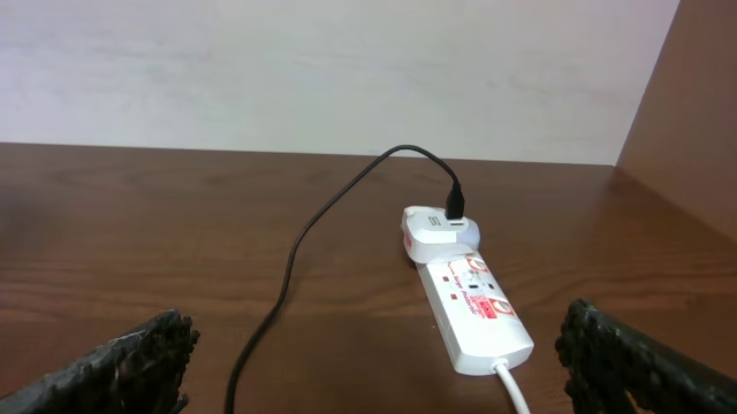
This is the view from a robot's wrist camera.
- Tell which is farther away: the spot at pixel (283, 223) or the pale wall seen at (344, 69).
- the pale wall seen at (344, 69)
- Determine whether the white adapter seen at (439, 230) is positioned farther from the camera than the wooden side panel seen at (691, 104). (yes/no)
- no
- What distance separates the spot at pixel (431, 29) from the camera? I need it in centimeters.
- 54.4 cm
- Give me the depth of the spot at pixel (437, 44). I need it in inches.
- 21.9 in
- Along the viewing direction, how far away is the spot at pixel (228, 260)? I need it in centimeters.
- 37.2 cm
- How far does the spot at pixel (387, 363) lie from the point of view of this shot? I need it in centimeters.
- 28.6 cm
